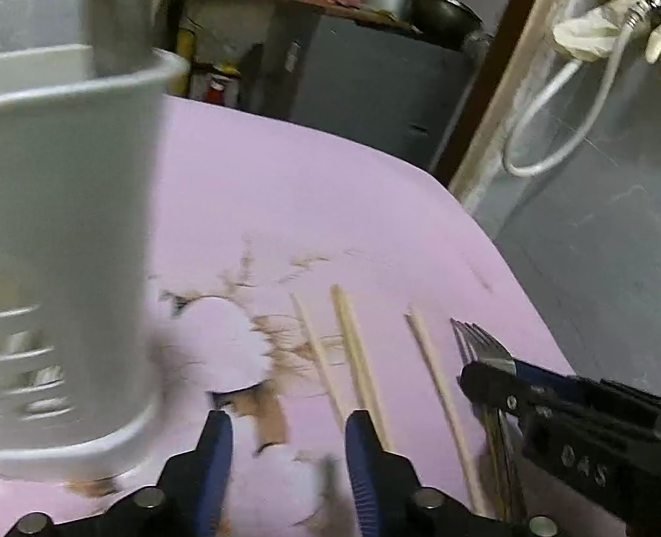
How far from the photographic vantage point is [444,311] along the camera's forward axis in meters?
0.243

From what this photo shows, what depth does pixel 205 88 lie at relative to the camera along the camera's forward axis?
1.510 m

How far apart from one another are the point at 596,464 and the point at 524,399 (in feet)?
0.195

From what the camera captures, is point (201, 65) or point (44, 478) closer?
point (44, 478)

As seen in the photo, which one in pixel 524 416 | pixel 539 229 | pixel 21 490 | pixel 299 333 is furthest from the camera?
pixel 539 229

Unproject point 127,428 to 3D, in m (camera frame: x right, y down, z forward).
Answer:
(-0.066, 0.051, 0.109)

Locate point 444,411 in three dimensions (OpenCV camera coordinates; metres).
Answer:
(0.058, 0.069, 0.183)

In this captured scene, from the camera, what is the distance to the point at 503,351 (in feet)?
0.681

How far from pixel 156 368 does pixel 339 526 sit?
0.322ft

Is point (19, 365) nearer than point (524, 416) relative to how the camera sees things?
Yes

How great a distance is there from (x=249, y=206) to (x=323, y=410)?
0.484ft

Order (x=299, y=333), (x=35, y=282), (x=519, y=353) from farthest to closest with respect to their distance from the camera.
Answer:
(x=519, y=353)
(x=299, y=333)
(x=35, y=282)

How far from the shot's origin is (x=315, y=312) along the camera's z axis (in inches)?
8.09

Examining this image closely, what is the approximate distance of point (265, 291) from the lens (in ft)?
0.670

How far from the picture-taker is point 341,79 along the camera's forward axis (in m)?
0.968

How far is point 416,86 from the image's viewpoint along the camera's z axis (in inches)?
40.92

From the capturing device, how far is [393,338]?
210 mm

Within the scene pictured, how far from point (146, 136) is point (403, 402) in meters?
0.161

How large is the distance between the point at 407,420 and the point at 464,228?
22.4 centimetres

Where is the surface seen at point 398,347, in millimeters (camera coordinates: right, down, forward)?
(36, 41, 206)

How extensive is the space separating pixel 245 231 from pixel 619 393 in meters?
0.234

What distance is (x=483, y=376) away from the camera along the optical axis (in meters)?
0.183
